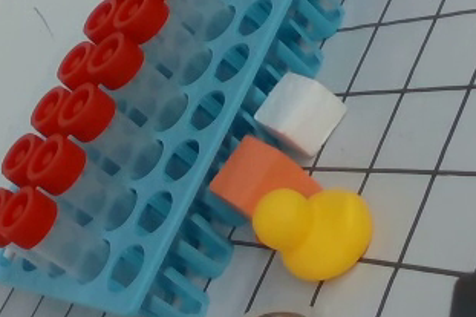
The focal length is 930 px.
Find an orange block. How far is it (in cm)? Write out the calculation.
Pixel: (257, 170)
Edge pixels: (245, 215), (287, 156)
Size in pixels = sqrt((287 - 245)^2 + (215 - 156)^2) = 72 px
True size: about 3.5 cm
Distance from the camera = focal length * true size / size in pixels = 930 * 3.5 / 72 = 45.2 cm
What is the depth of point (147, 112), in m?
0.52
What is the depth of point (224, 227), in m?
0.50
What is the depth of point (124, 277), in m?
0.48
